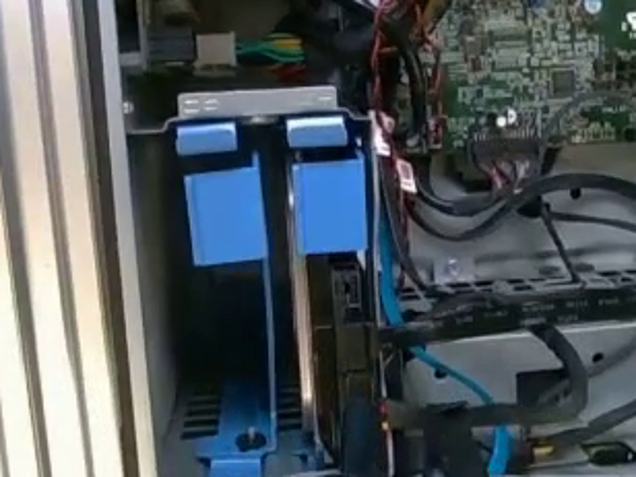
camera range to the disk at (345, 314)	9 inches
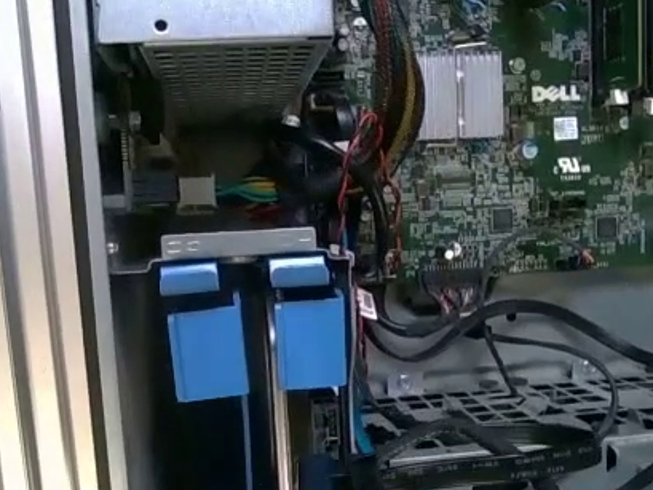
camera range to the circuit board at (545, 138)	13 inches
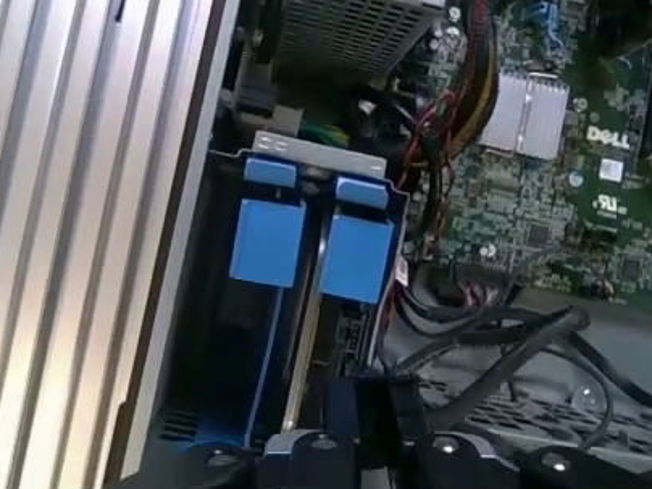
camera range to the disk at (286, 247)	8 inches
